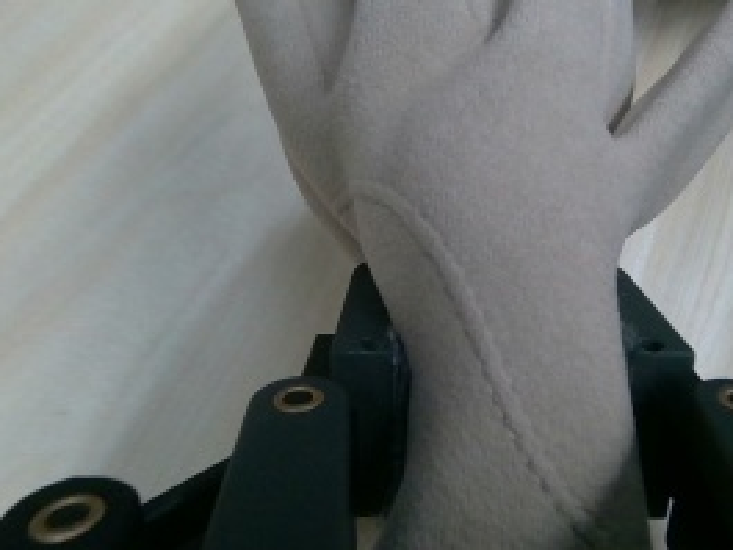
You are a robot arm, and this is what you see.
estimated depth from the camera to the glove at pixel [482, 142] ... 82 millimetres
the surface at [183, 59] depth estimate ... 216 millimetres
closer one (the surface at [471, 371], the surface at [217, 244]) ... the surface at [471, 371]
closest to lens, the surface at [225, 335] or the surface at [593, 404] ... the surface at [593, 404]
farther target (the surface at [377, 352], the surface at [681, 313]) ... the surface at [681, 313]
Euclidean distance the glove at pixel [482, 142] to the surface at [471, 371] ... 31 millimetres
